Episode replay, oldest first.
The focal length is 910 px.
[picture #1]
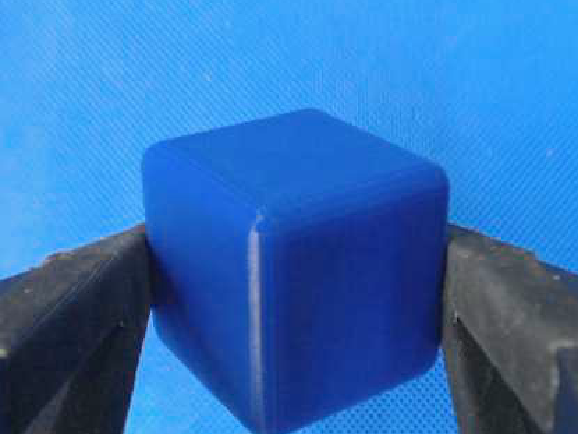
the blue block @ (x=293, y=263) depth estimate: 11 cm
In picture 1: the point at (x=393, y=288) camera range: 12 cm
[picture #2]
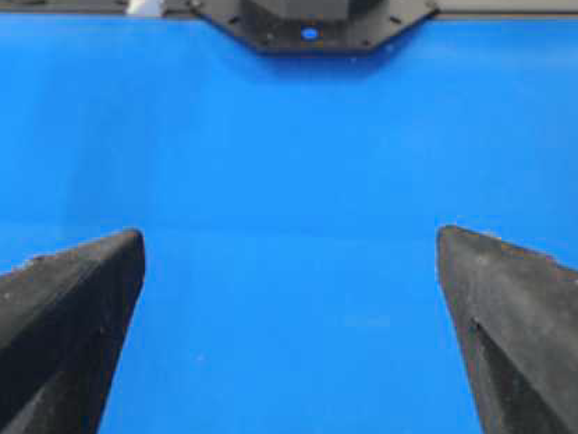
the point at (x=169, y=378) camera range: 50 cm
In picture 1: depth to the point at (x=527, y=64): 22 cm
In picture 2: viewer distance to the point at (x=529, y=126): 64 cm
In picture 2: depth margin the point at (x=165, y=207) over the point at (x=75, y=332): 47 cm
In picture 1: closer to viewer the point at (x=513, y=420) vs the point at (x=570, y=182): the point at (x=513, y=420)
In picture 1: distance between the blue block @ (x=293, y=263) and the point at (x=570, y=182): 13 cm
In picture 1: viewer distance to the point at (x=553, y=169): 21 cm
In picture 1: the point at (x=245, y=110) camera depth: 22 cm
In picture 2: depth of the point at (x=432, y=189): 60 cm
